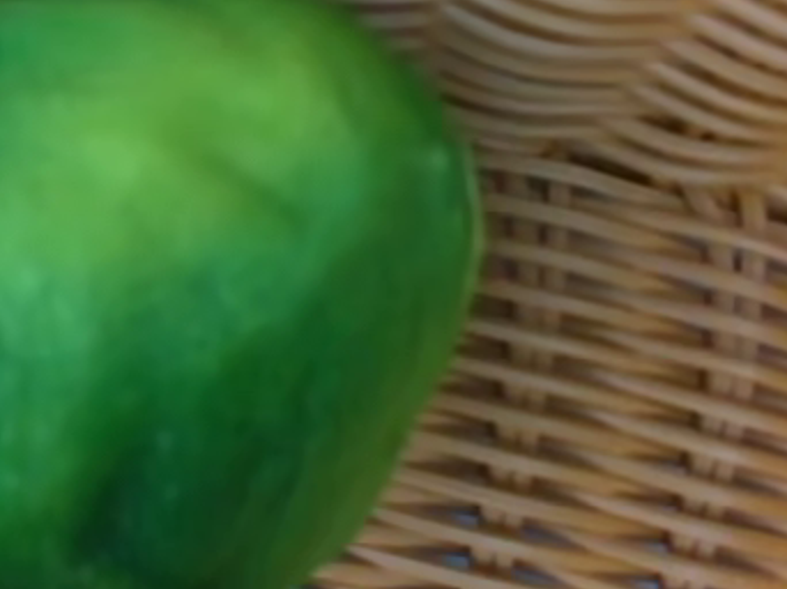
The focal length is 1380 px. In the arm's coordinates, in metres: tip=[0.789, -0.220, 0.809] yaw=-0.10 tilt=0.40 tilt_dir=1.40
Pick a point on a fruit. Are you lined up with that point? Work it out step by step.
Fruit: at (60, 311)
Going straight down, the gripper lands at: (272, 540)
Offset right in the image ≈ -0.016 m
Offset up in the image ≈ 0.021 m
Image right, in the arm's axes = (cos(yaw), sin(yaw)) = (cos(-0.10), sin(-0.10)) = (0.995, -0.100)
Image up, in the arm's axes = (-sin(yaw), cos(yaw)) = (0.100, 0.995)
Move = offset right × image right + offset up × image up = -0.016 × (0.995, -0.100) + 0.021 × (0.100, 0.995) = (-0.014, 0.022) m
Target = tip + move = (0.789, -0.220) + (-0.014, 0.022) = (0.775, -0.198) m
Distance to move = √((-0.014)² + 0.022²) = 0.026 m
Lined up (within 0.02 m)? 0.026 ≥ 0.02, so no
